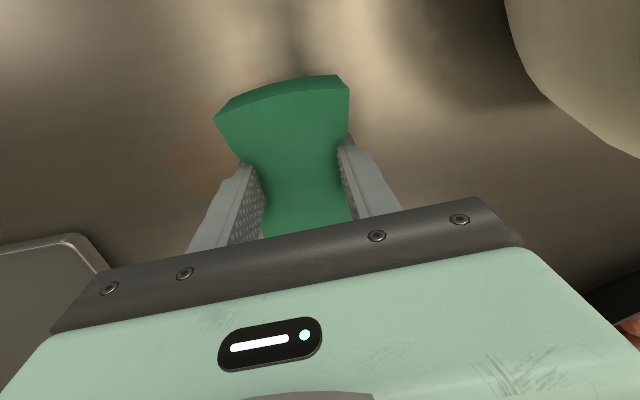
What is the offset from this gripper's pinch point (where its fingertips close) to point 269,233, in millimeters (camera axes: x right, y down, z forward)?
(-19, 49, -7)

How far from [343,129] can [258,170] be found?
52 millimetres

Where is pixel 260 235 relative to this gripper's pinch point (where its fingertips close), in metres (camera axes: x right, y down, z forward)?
(-0.033, 0.055, 0.036)

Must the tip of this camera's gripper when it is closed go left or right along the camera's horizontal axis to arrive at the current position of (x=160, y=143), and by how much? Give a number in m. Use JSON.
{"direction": "left", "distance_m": 0.088}

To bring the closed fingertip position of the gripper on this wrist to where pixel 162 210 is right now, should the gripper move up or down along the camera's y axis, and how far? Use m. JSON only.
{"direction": "down", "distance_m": 0.035}

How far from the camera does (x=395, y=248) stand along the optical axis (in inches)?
2.55

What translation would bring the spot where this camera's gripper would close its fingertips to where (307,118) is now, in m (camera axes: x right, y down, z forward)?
(0.007, -0.013, -0.044)

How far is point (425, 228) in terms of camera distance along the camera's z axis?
0.225 ft

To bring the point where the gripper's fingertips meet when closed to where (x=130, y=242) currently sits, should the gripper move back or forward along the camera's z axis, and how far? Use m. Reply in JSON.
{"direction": "forward", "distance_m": 0.032}

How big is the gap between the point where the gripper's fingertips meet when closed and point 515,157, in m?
0.153

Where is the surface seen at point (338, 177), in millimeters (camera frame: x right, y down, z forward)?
(11, -13, 162)

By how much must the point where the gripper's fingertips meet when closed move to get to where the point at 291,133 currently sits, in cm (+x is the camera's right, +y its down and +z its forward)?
(-0.1, -0.7, -4.1)

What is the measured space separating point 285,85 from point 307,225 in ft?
0.268

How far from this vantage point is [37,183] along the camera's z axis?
185 millimetres

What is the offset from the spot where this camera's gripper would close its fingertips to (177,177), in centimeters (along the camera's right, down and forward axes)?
(-8.4, 1.2, 0.6)

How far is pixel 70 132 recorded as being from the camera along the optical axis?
0.170 metres

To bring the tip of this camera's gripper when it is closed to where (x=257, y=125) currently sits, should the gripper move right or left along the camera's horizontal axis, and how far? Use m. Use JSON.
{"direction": "left", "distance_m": 0.018}

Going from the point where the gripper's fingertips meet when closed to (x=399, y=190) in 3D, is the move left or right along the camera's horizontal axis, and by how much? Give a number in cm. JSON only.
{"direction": "right", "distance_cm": 7.2}

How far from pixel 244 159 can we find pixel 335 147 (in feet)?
0.166

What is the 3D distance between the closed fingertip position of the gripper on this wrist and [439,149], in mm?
96
